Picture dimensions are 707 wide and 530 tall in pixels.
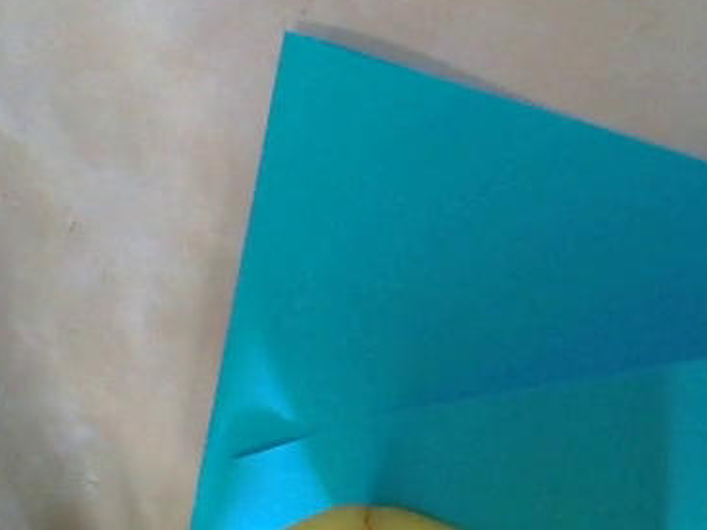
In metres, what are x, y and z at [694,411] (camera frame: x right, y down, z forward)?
(0.030, 0.013, 0.067)

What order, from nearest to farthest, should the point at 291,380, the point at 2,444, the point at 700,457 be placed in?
the point at 700,457 < the point at 291,380 < the point at 2,444

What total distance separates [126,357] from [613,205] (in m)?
0.08

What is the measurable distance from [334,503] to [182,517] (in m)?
0.04

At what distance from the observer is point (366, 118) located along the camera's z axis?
0.271 ft

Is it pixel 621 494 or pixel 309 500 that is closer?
pixel 621 494

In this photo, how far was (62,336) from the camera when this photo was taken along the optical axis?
0.13m

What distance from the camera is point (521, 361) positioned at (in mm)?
76

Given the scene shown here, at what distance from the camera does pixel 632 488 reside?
0.07 metres

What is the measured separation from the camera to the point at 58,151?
0.396 feet

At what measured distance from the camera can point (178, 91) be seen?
0.335 feet

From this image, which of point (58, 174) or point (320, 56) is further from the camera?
point (58, 174)

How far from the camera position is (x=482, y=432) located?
8.0cm

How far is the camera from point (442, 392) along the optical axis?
0.08 metres

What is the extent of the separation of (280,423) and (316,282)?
2.0 centimetres

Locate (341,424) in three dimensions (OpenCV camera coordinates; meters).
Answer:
(-0.001, 0.019, 0.091)

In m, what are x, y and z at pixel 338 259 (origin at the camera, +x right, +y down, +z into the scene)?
(-0.002, -0.001, 0.087)

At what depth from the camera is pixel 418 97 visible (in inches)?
3.10

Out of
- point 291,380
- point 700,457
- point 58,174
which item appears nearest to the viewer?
point 700,457

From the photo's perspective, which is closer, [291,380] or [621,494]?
[621,494]

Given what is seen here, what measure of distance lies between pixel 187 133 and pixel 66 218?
0.03m
